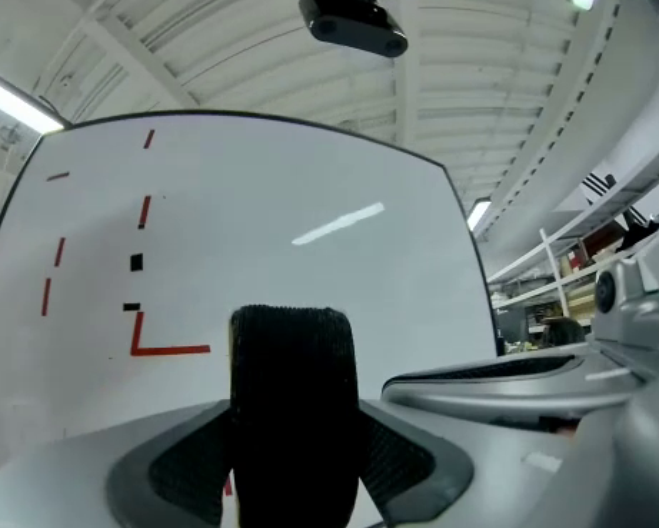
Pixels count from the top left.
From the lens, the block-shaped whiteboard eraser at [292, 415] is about 8.2 cm away.
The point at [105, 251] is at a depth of 23.3 cm.
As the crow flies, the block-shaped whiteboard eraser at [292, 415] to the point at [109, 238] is 38.9 cm.
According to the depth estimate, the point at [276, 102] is 151.5 cm from the camera.
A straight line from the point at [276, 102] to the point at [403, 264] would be 175.1 cm long.
